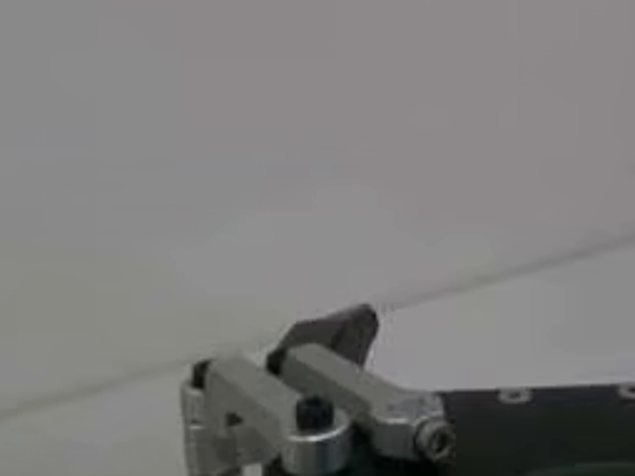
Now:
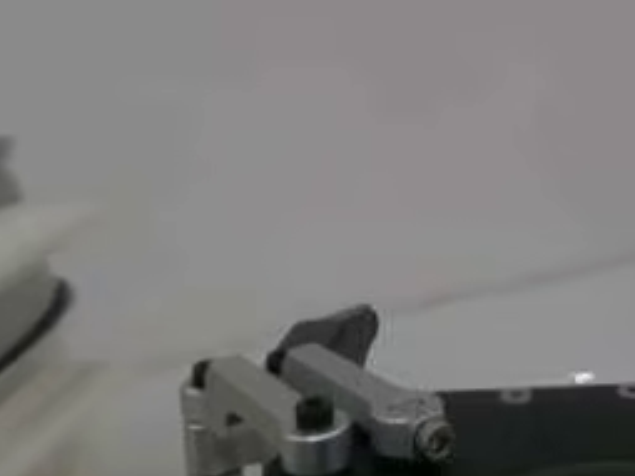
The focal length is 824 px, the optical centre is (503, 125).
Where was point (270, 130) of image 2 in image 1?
[146, 147]
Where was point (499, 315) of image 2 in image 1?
[392, 330]
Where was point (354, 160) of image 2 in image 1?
[238, 176]
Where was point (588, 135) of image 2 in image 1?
[480, 143]
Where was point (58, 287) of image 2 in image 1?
out of view
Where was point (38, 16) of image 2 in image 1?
out of view
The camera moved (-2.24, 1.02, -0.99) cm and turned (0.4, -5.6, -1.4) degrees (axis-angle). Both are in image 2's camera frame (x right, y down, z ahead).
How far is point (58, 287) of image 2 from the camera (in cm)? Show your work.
Match in image 1: out of view, so can't triangulate
Depth ≈ 36.6 cm
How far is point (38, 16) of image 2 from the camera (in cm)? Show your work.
Match in image 1: out of view, so can't triangulate
Depth ≈ 60.5 cm
